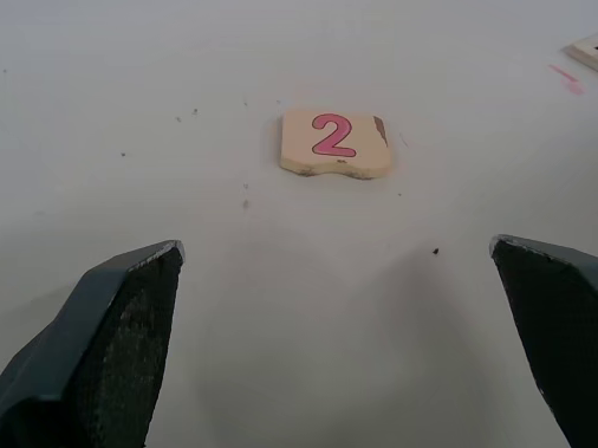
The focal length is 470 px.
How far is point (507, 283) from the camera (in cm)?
9.6
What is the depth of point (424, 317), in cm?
11.7
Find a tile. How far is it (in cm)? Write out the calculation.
Position in the image: (325, 141)
Edge pixels: (281, 141), (387, 146)
Size in pixels = √((387 − 281)² + (146 − 141)²) = 106 px
Actual size ≈ 3.6 cm
Depth = focal length × actual size / size in pixels = 470 × 3.6 / 106 = 16.0 cm
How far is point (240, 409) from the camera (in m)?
0.098
